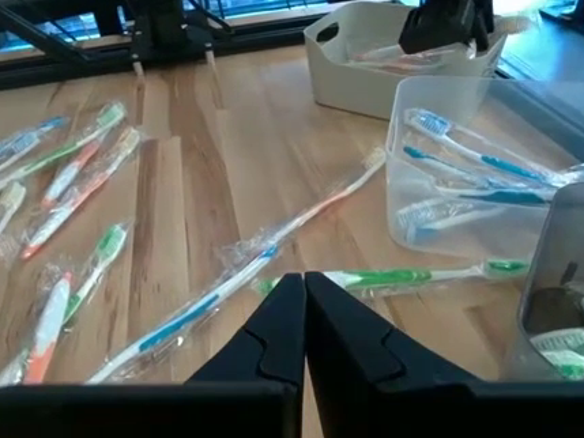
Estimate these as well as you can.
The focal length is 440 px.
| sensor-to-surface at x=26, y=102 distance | 578 mm |
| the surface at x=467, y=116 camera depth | 462 mm |
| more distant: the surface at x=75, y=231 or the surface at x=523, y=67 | The surface at x=523, y=67 |
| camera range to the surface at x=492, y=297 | 305 mm |
